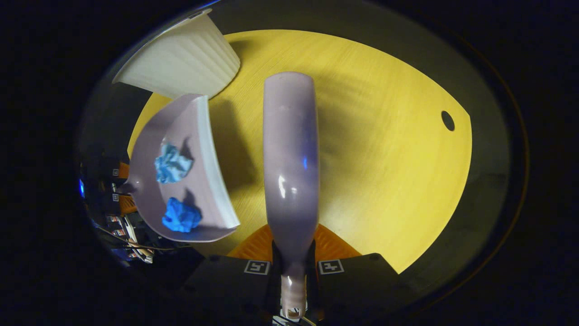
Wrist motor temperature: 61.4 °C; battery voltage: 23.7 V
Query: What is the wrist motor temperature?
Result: 61.4 °C
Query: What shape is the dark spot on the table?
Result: Oval
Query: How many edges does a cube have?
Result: A cube has 12 edges.
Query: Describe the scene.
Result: A wide-angle wrist view shows a yellow tabletop with a dark oval spot near its right side. A pale dustpan-like scoop on the left holds two crumpled blue pieces, with a whitish ribbed container behind it. A long, smooth greyish-purple object extends up the middle from the gripper.
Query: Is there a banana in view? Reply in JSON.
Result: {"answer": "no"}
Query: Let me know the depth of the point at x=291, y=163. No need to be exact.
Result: About 3 inches.
